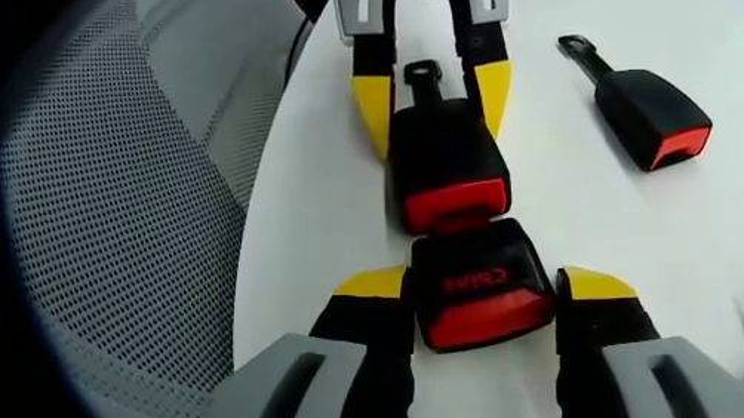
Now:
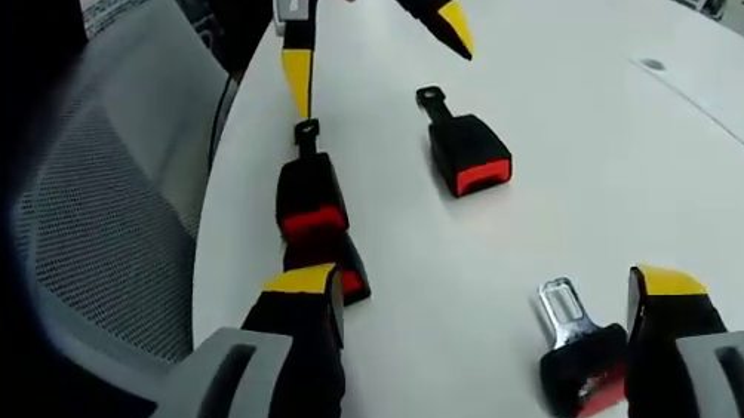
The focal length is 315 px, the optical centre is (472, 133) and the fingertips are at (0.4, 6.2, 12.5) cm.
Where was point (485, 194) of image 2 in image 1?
[675, 170]
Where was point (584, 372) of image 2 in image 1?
out of view
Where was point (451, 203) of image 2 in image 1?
[639, 179]
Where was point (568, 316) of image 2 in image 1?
out of view
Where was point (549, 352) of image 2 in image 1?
out of view
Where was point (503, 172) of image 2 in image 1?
[696, 144]
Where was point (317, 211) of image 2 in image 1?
[460, 185]
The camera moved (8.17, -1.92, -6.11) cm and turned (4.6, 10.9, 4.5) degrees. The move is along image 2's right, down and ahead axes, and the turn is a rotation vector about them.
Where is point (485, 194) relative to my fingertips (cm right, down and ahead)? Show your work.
Match in image 1: (675, 170)
Lens distortion: too large to triangulate
Depth by eye ≈ 24.0 cm
Right of the camera = (x − centre x) × depth ÷ focal length = (485 − 472) × 24.0 ÷ 315 = 1.0 cm
Down from the camera = (y − centre y) × depth ÷ focal length = (194 − 133) × 24.0 ÷ 315 = 4.6 cm
From the fingertips = (right, down, depth) − fingertips = (1.0, 4.6, 24.0) − (0.4, 6.2, 12.5) = (0.6, -1.6, 11.5) cm
If I closed now, would that point be between the fingertips? no
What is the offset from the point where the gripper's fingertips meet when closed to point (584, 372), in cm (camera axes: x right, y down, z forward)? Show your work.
Match in image 1: out of view, so can't triangulate
Depth by eye ≈ 11.2 cm
Right of the camera ≈ 5.4 cm
Down from the camera ≈ 11.6 cm
From the fingertips = (right, down, depth) − fingertips = (5.4, 11.6, 11.2) − (0.4, 6.2, 12.5) = (5.0, 5.4, -1.3) cm
If I closed now, would that point be between the fingertips? no
